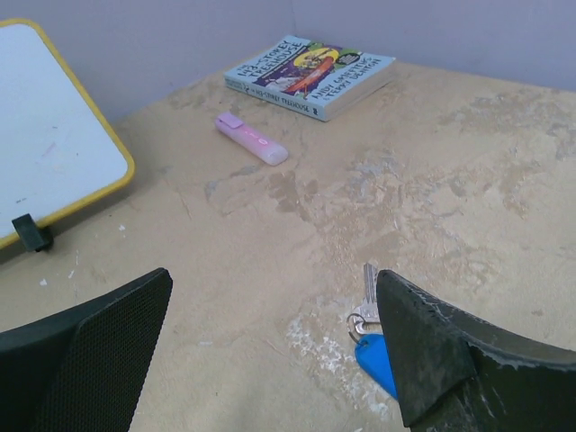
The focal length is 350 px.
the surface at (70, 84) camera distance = 33.7 cm
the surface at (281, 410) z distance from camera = 18.2 cm
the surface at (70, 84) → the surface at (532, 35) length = 50.3 cm
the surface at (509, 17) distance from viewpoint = 40.3 cm
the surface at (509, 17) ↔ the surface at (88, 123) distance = 47.5 cm
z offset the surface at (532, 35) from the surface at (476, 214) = 14.0 cm
